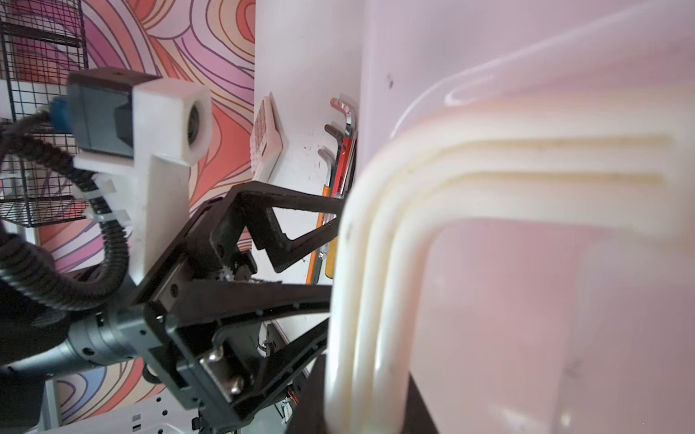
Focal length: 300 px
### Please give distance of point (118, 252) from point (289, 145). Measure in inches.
14.0

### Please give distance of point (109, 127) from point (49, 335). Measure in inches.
4.5

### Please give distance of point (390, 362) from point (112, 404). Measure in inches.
35.4

